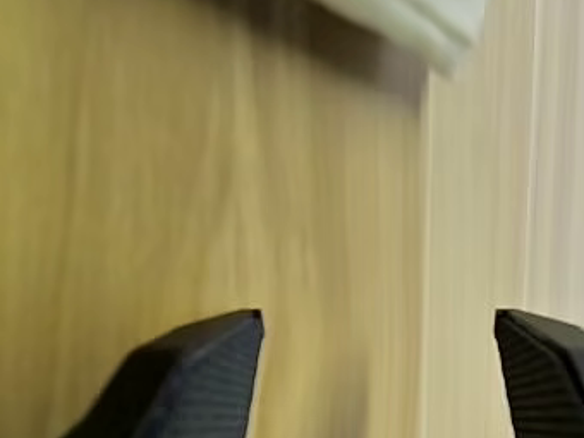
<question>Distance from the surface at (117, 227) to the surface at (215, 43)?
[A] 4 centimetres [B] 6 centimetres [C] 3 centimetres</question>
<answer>A</answer>
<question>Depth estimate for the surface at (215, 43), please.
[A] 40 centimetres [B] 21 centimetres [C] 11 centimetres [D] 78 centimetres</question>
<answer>C</answer>
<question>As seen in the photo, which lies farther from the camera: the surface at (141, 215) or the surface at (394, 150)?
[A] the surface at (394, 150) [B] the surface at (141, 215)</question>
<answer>A</answer>
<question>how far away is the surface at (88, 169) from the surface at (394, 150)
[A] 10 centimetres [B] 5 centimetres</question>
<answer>A</answer>
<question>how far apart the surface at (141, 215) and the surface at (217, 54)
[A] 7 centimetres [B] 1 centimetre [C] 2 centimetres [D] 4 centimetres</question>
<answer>D</answer>
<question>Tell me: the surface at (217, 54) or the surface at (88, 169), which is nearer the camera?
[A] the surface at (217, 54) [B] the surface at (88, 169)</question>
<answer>B</answer>
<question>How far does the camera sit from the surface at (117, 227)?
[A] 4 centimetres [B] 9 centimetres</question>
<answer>B</answer>
